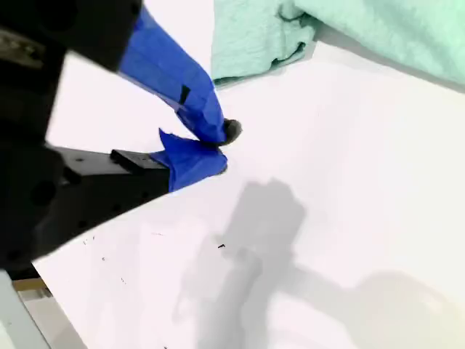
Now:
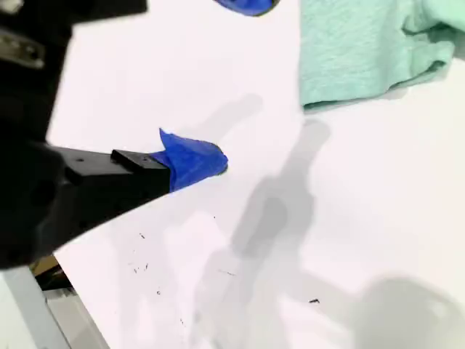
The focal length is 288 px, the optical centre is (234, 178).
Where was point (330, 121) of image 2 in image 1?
[233, 94]
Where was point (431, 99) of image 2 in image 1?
[302, 74]
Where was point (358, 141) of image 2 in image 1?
[252, 109]
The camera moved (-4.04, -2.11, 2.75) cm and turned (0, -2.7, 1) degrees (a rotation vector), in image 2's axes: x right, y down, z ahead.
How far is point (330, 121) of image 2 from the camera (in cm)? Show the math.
Match in image 1: (233, 94)
Lens distortion: small
Without the rotation = (233, 94) rotated by (0, 2.7, -1) degrees = (245, 94)
Parallax in x = 245 - 330 = -85 px
Pixels from centre = 245 - 234 = 11 px
Depth = (focal length * move right - pixels from centre * move ahead) / parallax = (288 * (-4.04) - 11 * 2.75) / (-85) = (-1163.52 - 30.25) / (-85) = -1193.77 / (-85) = 14.0 cm
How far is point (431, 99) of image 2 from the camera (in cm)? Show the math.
Match in image 1: (302, 74)
Lens distortion: small
Without the rotation = (302, 74) rotated by (0, 2.7, -1) degrees = (315, 71)
Parallax in x = 315 - 431 = -116 px
Pixels from centre = 315 - 234 = 81 px
Depth = (focal length * move right - pixels from centre * move ahead) / parallax = (288 * (-4.04) - 81 * 2.75) / (-116) = (-1163.52 - 222.75) / (-116) = -1386.27 / (-116) = 12.0 cm
